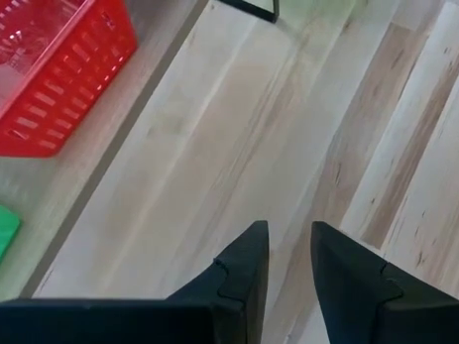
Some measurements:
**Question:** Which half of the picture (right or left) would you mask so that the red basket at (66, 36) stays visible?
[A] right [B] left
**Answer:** [A] right

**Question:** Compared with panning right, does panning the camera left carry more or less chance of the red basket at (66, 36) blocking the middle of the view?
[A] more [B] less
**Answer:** [A] more

